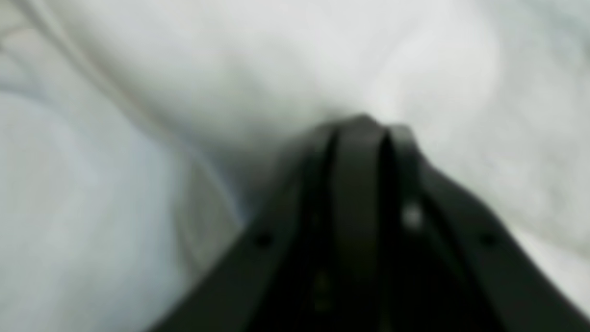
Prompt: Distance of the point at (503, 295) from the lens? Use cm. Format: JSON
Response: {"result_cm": 6.5}

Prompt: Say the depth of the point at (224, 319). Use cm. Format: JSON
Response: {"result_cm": 6.7}

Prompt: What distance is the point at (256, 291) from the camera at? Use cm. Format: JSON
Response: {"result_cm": 7.2}

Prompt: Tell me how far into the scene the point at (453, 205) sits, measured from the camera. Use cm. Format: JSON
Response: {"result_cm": 8.7}

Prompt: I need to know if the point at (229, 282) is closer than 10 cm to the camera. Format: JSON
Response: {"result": true}

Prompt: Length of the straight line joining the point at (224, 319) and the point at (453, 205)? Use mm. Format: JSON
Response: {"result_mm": 43}

